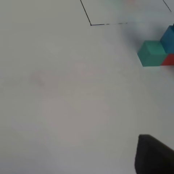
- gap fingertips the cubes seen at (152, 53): 391 mm
